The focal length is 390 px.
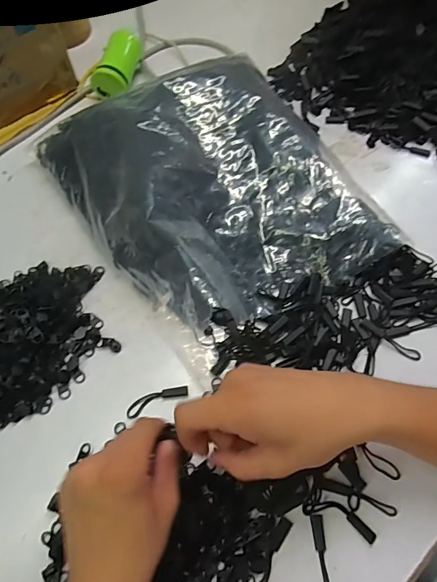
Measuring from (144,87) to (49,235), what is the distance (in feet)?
0.660

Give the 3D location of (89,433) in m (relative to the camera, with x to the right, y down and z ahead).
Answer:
(-0.114, 0.127, 0.347)

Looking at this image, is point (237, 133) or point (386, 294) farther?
point (237, 133)

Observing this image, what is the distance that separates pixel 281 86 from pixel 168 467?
0.497 metres

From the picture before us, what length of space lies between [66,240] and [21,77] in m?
0.232

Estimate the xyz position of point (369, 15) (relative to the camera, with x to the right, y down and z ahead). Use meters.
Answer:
(0.212, -0.388, 0.551)

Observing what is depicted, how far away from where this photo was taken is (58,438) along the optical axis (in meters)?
0.346

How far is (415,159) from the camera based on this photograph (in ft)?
1.558

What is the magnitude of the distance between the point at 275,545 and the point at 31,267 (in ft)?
1.159

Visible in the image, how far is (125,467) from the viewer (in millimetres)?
246

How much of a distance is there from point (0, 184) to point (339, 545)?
519 mm

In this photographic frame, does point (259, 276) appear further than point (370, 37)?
No

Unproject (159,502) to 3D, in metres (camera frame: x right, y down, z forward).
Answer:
(-0.039, 0.140, 0.258)

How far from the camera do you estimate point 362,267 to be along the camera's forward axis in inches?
14.95

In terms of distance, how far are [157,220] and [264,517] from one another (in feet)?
0.845

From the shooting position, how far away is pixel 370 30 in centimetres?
52.3

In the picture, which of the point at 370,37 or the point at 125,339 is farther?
the point at 370,37

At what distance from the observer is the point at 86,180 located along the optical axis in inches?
16.43

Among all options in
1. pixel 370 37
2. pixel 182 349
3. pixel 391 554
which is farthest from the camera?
pixel 370 37

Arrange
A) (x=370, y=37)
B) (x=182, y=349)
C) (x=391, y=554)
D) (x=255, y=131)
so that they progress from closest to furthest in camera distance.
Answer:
(x=391, y=554) → (x=182, y=349) → (x=255, y=131) → (x=370, y=37)

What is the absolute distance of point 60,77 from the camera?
0.527 metres

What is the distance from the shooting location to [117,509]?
0.234 metres

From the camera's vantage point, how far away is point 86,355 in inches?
14.84
